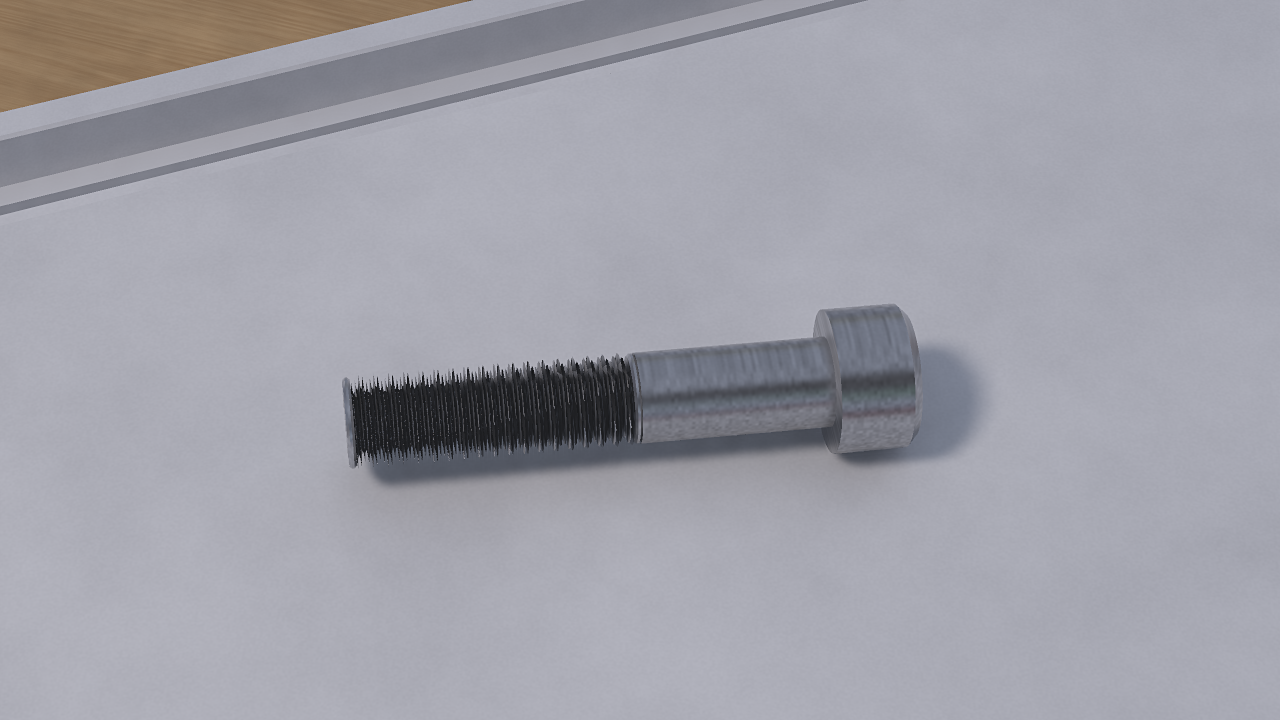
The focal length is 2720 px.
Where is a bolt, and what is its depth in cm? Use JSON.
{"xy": [664, 395], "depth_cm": 56.6}
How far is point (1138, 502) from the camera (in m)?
0.581
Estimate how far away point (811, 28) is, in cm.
67.9
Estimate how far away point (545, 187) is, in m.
0.638
